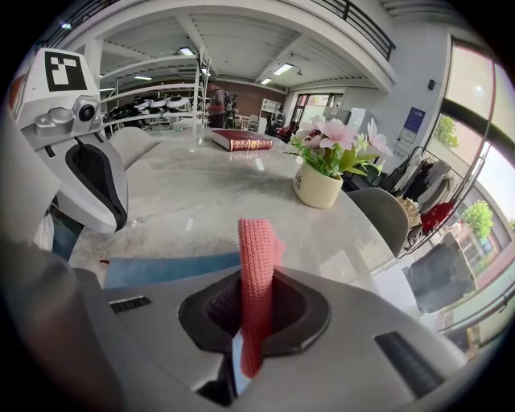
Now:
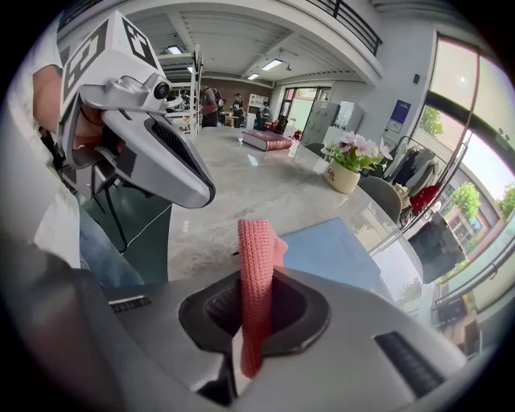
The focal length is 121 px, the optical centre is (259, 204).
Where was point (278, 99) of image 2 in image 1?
[290, 105]
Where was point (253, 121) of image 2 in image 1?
[264, 126]
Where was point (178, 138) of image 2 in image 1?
moved
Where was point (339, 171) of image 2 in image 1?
[307, 176]
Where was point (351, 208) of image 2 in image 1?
[314, 232]
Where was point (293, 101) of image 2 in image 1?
[305, 108]
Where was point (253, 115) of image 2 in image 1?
[265, 120]
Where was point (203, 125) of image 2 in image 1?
[209, 125]
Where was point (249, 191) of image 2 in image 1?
[160, 197]
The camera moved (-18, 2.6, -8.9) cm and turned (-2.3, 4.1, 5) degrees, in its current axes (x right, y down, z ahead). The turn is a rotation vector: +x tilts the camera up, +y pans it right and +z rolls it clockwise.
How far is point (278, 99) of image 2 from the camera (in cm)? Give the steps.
Same point in image 1: (290, 105)
Lens distortion: too large to triangulate
Estimated depth ≈ 459.5 cm
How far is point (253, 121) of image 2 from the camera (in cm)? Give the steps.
Same point in image 1: (264, 126)
Lens distortion: too large to triangulate
Estimated depth ≈ 514.4 cm
